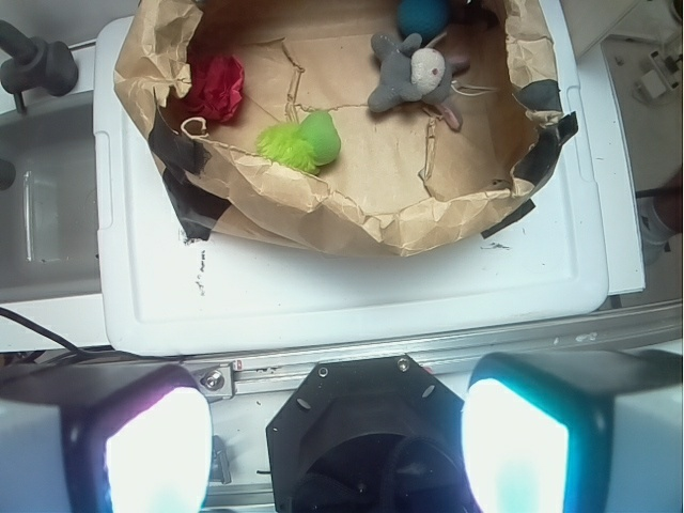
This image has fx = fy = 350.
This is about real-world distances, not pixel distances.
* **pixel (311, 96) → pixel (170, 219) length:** 16.0 centimeters
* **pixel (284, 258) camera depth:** 30.2 centimeters
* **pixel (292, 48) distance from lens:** 29.5 centimeters
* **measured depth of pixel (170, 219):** 30.3 centimeters
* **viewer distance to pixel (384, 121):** 29.3 centimeters
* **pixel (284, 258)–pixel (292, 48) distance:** 18.0 centimeters
